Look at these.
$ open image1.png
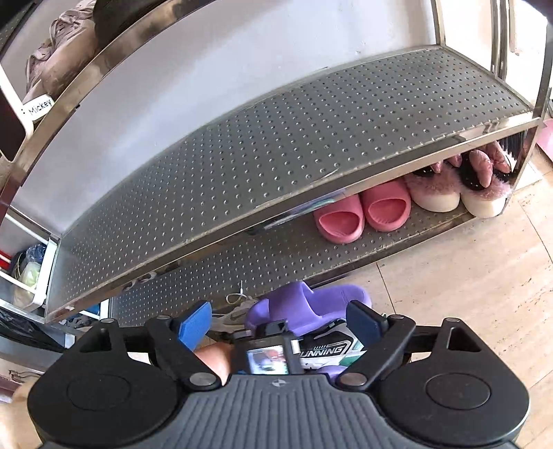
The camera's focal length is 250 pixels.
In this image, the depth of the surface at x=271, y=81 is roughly 17.7 in.
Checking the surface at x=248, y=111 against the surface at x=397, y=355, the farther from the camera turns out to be the surface at x=248, y=111.
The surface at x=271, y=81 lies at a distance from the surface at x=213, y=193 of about 10.9 in.
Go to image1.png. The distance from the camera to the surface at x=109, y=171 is 20.4 in.
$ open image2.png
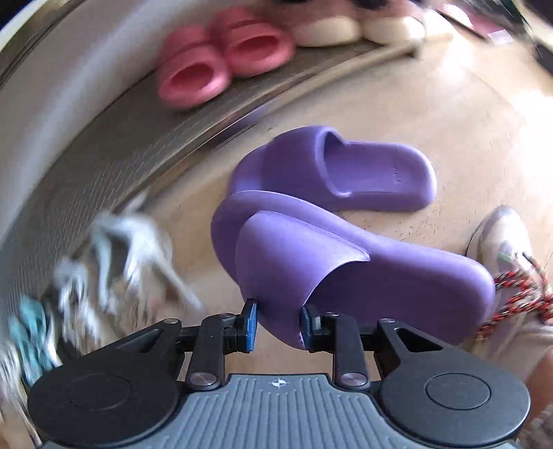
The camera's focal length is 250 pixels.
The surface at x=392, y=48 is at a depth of 11.9 in.
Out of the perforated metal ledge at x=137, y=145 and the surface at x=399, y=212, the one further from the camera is the perforated metal ledge at x=137, y=145.
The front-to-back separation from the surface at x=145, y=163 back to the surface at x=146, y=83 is 2.8 in.
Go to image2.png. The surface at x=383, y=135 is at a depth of 12.2 in.
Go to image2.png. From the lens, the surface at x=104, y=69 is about 13.0 in away.
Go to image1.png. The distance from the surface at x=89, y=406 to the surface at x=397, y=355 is 3.3 in.
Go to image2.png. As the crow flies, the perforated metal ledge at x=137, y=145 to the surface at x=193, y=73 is 5.3 in.
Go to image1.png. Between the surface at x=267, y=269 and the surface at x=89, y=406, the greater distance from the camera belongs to the surface at x=267, y=269.
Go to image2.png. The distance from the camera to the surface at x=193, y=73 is 11.4 in.
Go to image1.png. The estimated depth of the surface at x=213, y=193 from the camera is 14.6 in.
